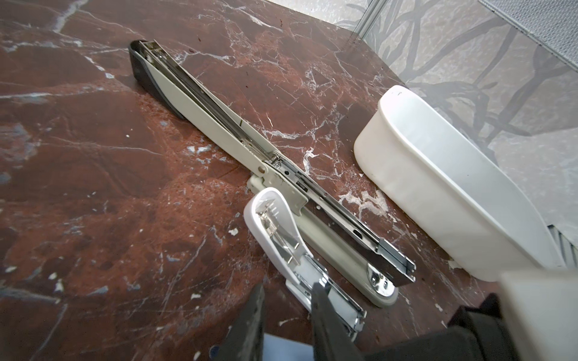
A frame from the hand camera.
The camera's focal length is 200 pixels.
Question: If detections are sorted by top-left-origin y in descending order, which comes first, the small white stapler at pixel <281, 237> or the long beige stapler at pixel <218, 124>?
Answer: the small white stapler

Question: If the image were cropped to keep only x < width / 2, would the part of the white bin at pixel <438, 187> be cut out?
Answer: yes

